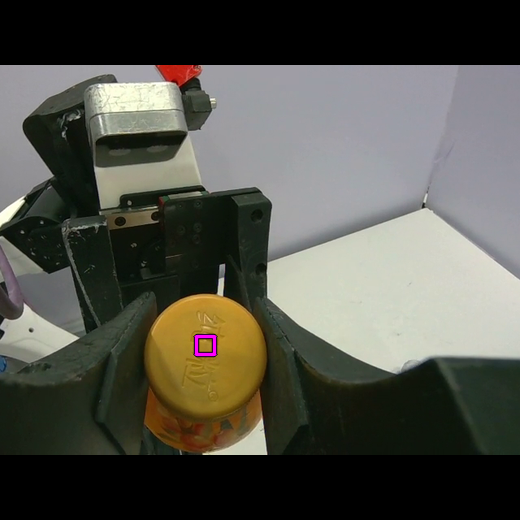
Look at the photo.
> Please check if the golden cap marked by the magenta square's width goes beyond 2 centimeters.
Yep.
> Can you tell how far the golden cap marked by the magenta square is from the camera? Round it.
~11 centimeters.
